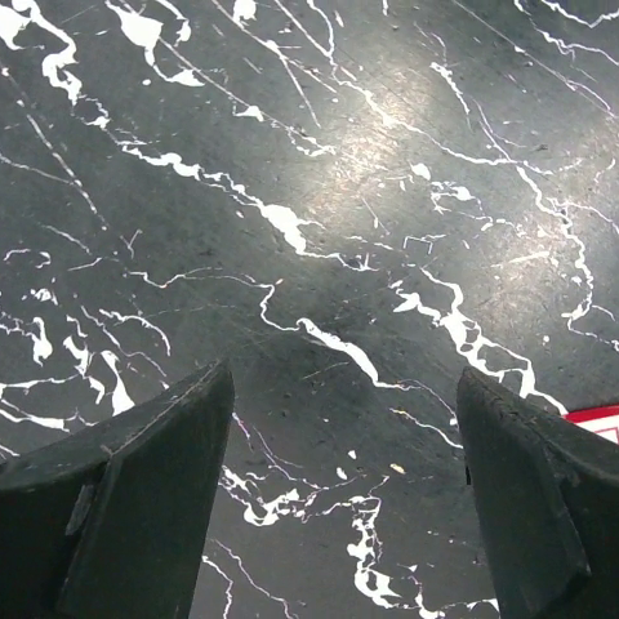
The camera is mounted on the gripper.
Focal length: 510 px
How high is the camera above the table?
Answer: 24.4 cm
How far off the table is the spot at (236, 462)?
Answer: 0.0 cm
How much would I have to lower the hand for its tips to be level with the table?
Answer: 9.9 cm
